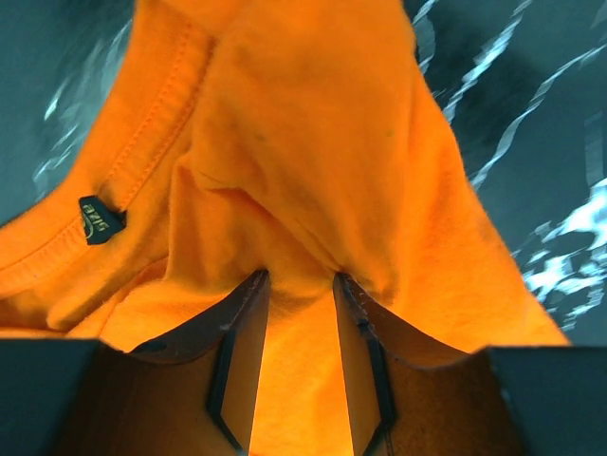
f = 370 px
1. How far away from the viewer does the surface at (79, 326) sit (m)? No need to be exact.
0.14 m.
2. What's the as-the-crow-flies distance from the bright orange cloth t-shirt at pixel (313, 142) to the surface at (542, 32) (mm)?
83 mm.
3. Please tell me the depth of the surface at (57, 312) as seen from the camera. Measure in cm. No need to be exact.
14 cm.
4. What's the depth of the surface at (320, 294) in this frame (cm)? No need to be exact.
14 cm.
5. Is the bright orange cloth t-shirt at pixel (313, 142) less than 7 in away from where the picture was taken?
Yes.
